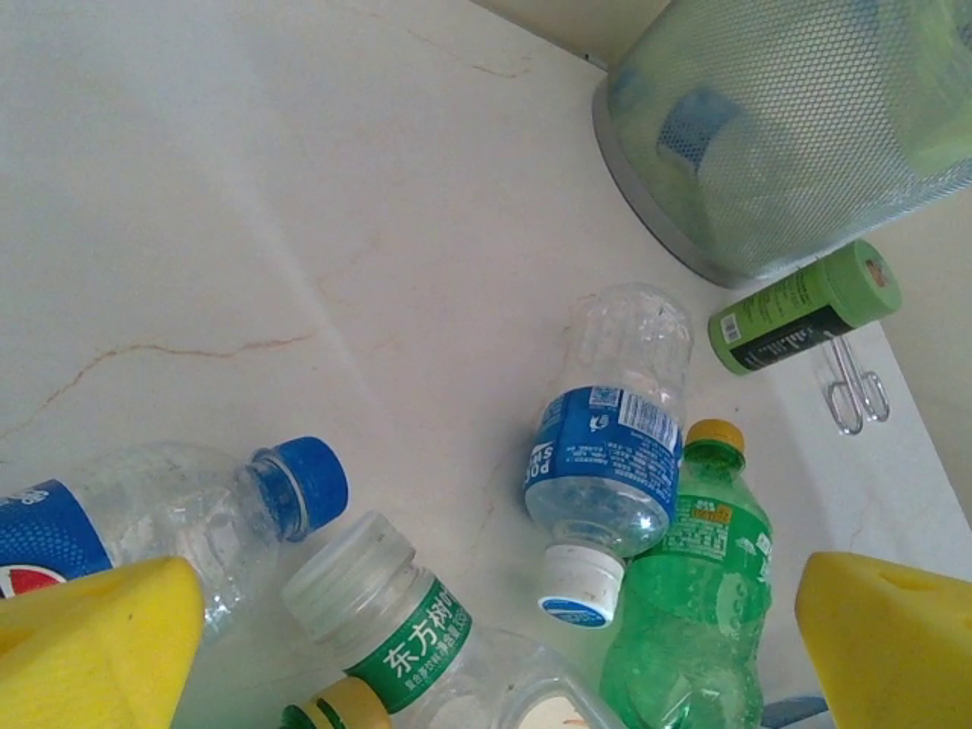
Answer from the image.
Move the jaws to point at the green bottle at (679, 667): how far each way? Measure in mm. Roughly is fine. right by 70 mm, then down by 128 mm
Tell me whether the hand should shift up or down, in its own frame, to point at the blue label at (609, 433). down
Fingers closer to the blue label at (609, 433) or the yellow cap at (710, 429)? the blue label
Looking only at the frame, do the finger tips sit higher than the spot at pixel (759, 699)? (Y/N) Y
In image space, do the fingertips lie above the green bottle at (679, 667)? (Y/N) Y
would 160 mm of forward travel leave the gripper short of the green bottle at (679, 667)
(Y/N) N
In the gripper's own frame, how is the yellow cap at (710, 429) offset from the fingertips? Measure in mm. right by 115 mm, then down by 95 mm, then forward by 200 mm
